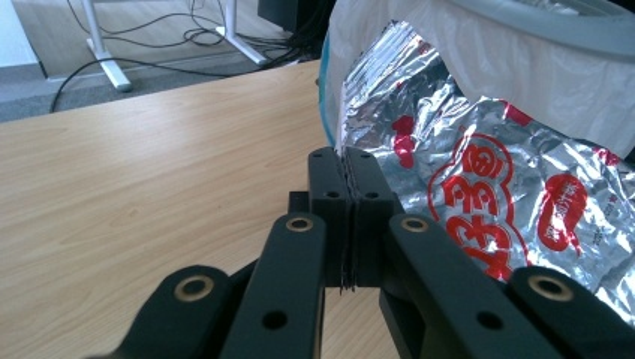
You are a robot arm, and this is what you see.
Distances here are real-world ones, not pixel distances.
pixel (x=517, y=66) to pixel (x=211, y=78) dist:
173 cm
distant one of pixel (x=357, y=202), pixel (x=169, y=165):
pixel (x=169, y=165)
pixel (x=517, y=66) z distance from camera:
18 cm
